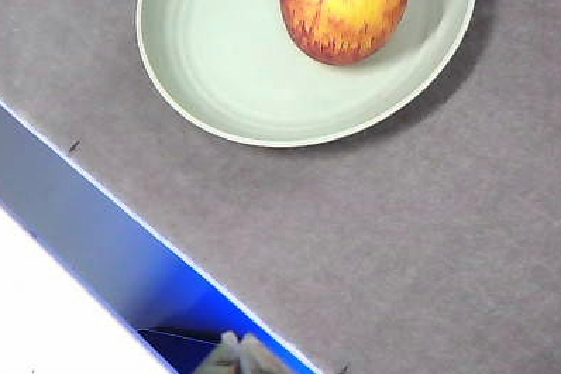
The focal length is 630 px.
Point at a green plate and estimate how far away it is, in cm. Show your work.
Location: (220, 55)
Edge pixels: (137, 21), (468, 21)
Size in the image = 468 - 137 = 331 px
Actual size ~ 19.9 cm
Depth = focal length * actual size / size in the image = 630 * 19.9 / 331 = 37.9 cm
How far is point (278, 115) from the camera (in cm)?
37.9
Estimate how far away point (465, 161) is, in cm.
34.6
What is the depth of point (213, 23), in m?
0.412
